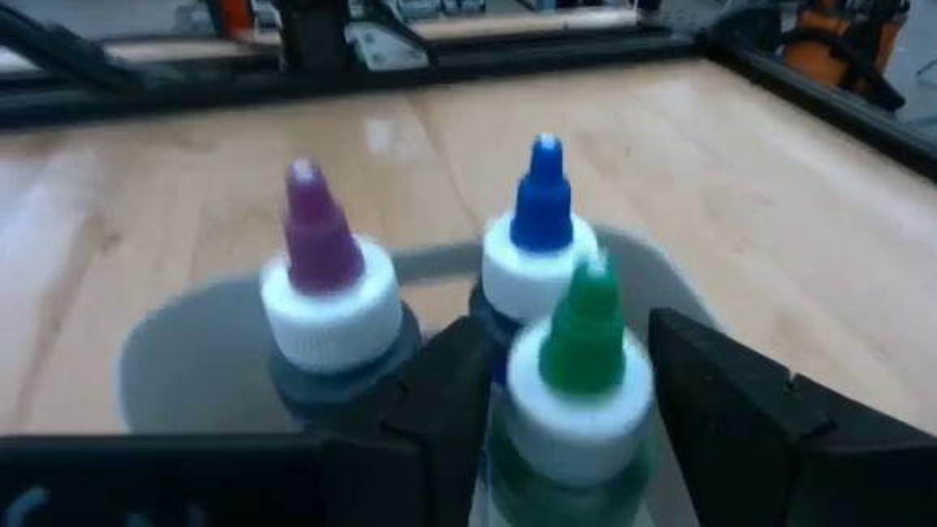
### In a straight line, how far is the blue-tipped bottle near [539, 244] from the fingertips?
2.0 cm

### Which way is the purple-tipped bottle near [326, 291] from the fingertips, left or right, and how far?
left by 4.9 cm

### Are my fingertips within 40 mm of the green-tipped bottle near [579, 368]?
yes

